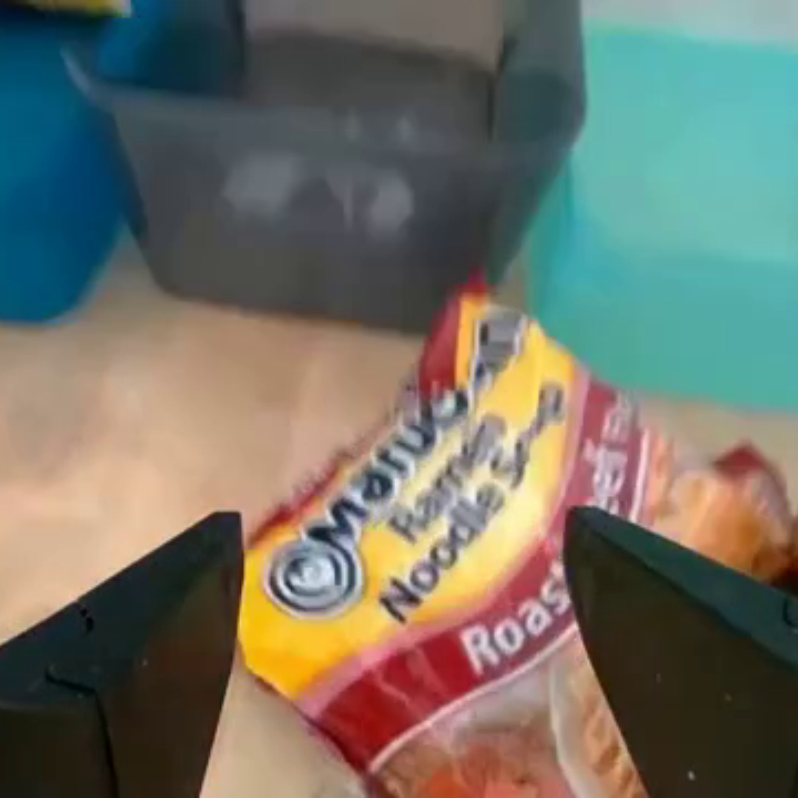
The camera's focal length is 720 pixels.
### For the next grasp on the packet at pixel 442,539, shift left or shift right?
My answer: right.

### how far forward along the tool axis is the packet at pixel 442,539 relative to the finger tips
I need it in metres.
0.042 m in the pointing direction.

